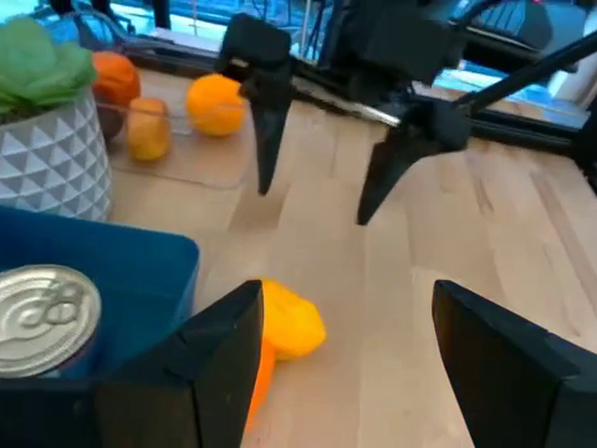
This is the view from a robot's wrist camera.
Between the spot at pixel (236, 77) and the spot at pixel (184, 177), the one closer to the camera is the spot at pixel (236, 77).
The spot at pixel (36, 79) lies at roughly 28.4 centimetres from the camera.
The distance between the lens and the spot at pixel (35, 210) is 31.7 centimetres.
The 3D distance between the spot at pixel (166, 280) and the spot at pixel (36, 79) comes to 17.2 centimetres.
